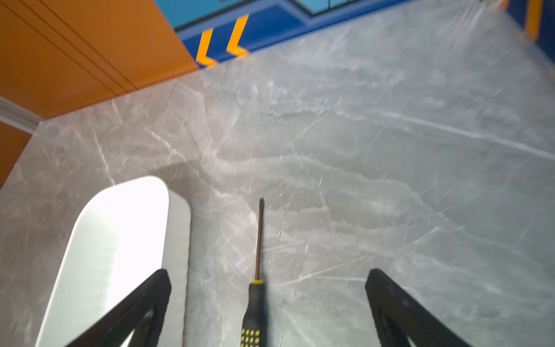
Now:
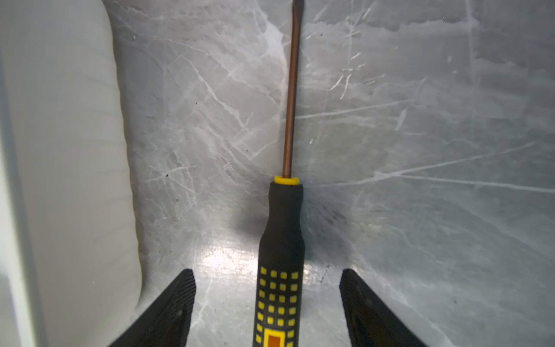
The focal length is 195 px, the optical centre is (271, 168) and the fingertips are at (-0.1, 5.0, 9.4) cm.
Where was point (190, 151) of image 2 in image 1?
[215, 269]
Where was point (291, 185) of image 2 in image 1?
[259, 284]
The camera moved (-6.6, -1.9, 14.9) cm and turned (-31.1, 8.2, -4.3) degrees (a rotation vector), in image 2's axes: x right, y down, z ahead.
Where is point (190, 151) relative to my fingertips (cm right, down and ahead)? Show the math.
Same point in image 1: (215, 269)
Lens distortion: small
With the camera's turn undone = (215, 269) rotated by (31.1, -8.2, 4.3) degrees = (188, 152)
Disparity in x = 188 - 190 = -2 px, too small to triangulate
Estimated depth ≈ 12.4 cm
Right of the camera = (x - centre x) · depth / focal length = (190 - 271) · 12.4 / 195 = -5.2 cm
Down from the camera = (y - centre y) · depth / focal length = (151 - 168) · 12.4 / 195 = -1.1 cm
Offset = (right, down, depth) - fingertips = (-5.2, -1.1, 12.4) - (-0.1, 5.0, 9.4) = (-5.1, -6.1, 3.0) cm
Between the fingers? no
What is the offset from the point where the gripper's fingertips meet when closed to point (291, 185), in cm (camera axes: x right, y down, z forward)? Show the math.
Same point in image 1: (259, 284)
Lens distortion: small
With the camera's turn undone = (259, 284) rotated by (31.1, -8.2, 4.3) degrees = (230, 166)
Disparity in x = 230 - 291 = -61 px
Pixels from centre = 230 - 271 = -41 px
Depth = (focal length · move right - pixels from centre · move ahead) / disparity = (195 · (-6.6) - (-41) · 14.9) / (-61) = (-1287 - (-610.9)) / (-61) = -676.1 / (-61) = 11.1 cm
Right of the camera = (x - centre x) · depth / focal length = (291 - 271) · 11.1 / 195 = 1.1 cm
Down from the camera = (y - centre y) · depth / focal length = (185 - 168) · 11.1 / 195 = 1.0 cm
Offset = (right, down, depth) - fingertips = (1.1, 1.0, 11.1) - (-0.1, 5.0, 9.4) = (1.2, -4.0, 1.7) cm
Between the fingers? no
